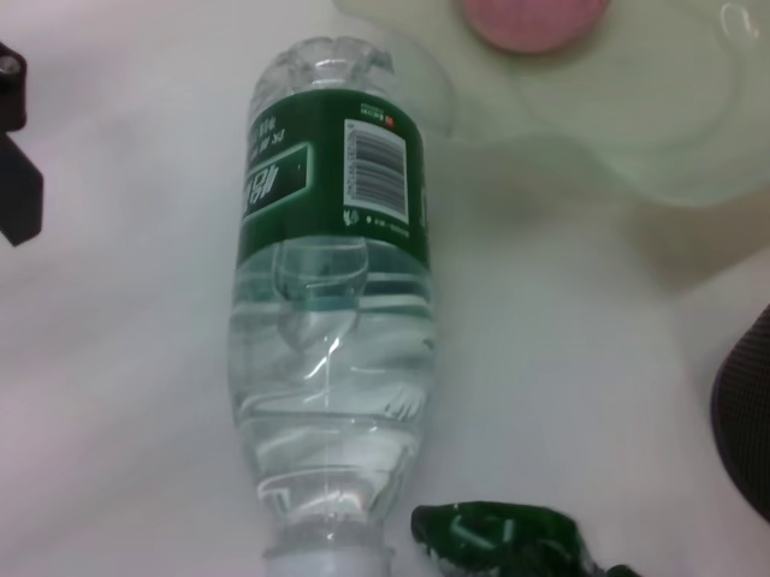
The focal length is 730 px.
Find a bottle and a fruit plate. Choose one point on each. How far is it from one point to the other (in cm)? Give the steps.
Bottle: at (332, 331), depth ≈ 19.0 cm
Fruit plate: at (651, 107), depth ≈ 28.8 cm
Difference across the image ≈ 14.3 cm
Depth difference = 28.8 − 19.0 = 9.8 cm
Straight-line distance = √(difference across the image² + depth difference²) = √(14.3² + 9.8²) = 17.3 cm
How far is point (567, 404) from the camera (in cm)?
23.3
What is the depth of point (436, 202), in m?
0.275
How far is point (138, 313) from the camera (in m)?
0.259
